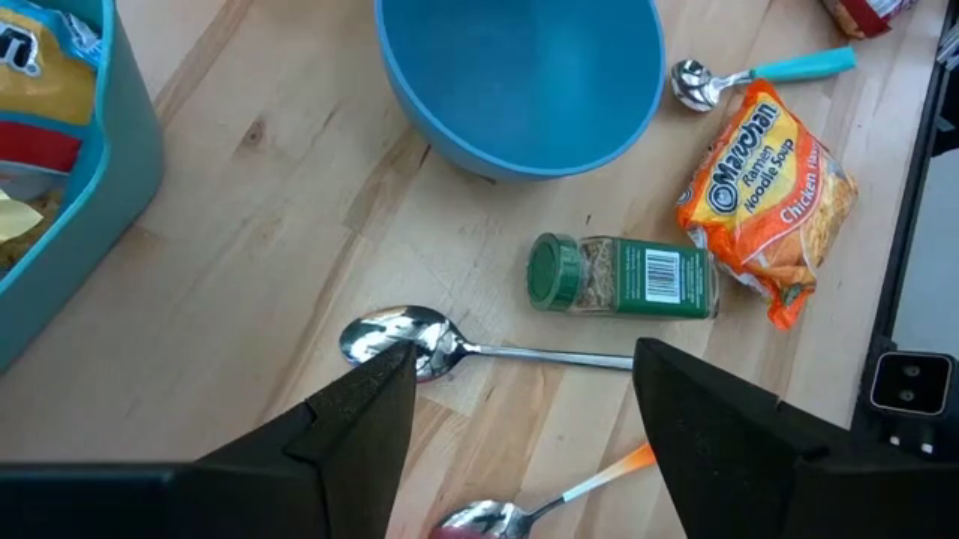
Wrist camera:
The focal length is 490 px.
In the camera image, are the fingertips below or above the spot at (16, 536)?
Above.

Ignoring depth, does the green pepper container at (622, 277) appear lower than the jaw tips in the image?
No.

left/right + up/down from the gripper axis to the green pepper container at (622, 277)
Right: 6.4 centimetres, down: 3.6 centimetres.

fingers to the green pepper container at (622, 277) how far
About 16.7 centimetres.

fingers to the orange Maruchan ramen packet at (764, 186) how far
About 27.4 centimetres.

